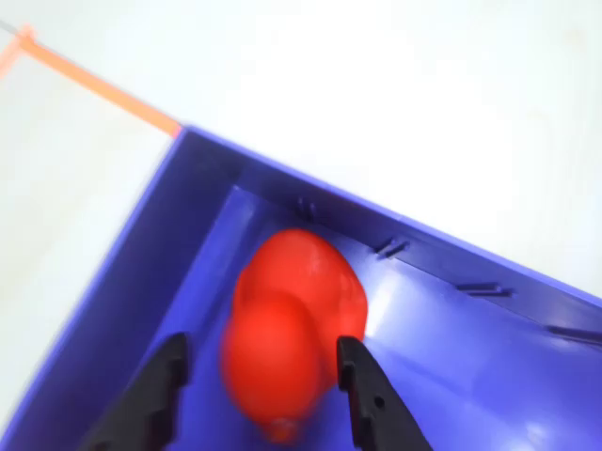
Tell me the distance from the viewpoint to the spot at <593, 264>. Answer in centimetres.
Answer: Depth: 15.5 cm.
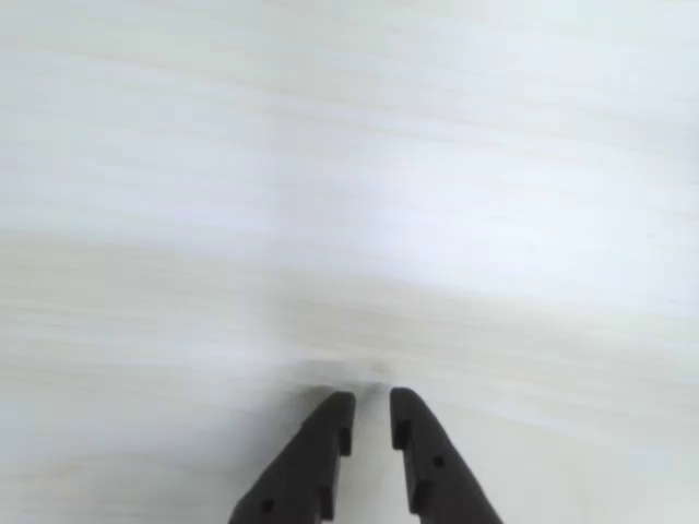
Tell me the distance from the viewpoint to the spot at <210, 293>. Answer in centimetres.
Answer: Depth: 12.1 cm.
